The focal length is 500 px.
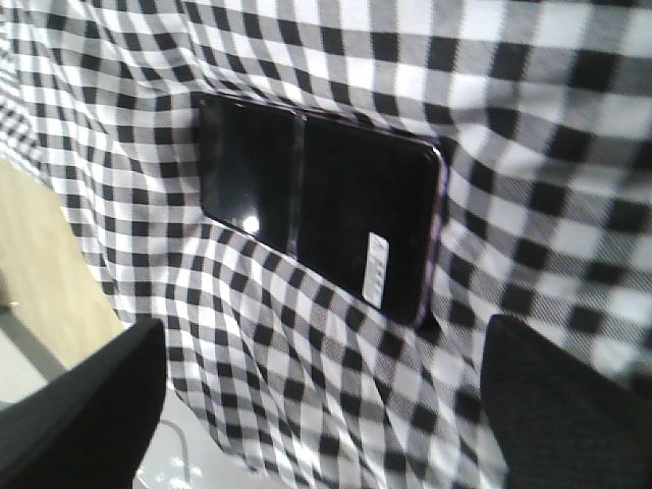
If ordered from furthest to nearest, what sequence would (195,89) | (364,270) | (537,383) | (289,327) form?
(195,89)
(289,327)
(364,270)
(537,383)

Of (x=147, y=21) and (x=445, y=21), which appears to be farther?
(x=147, y=21)

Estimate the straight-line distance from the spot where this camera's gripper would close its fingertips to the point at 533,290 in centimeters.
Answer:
8.8

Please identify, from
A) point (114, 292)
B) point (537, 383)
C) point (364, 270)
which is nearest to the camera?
point (537, 383)

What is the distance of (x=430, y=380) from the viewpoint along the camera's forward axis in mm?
209

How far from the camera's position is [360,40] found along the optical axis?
17.2cm

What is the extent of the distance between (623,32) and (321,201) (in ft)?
0.446

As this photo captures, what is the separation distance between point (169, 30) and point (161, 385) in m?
0.200

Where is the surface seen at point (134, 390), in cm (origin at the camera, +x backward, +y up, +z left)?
(-10.1, -3.2, 3.9)

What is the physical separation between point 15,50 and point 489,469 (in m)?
0.377

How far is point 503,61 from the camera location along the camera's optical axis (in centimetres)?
14.6

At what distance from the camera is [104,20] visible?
0.895 feet

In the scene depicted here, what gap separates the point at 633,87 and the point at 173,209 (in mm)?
250

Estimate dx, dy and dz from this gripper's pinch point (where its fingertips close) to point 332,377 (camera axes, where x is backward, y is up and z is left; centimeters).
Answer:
(-11.8, -3.9, -0.2)

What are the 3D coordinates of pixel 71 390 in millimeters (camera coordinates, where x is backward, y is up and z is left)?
(-82, -26, 41)

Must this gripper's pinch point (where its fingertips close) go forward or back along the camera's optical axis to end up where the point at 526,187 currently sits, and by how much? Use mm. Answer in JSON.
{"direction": "forward", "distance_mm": 42}

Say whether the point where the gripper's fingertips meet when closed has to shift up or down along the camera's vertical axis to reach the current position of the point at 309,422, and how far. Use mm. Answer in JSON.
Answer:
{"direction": "down", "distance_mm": 68}

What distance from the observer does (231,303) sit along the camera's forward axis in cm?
27.9

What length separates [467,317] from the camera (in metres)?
0.192

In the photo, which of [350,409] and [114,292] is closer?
[350,409]

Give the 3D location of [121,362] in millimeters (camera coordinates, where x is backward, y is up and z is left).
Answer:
(-95, -24, 39)

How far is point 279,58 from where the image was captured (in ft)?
0.675

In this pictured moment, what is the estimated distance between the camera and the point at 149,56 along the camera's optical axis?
27.3cm

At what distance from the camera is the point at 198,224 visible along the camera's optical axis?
0.311 meters

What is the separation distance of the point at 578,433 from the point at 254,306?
8.10 inches

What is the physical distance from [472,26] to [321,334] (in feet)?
0.492

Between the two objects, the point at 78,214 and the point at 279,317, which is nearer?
the point at 279,317
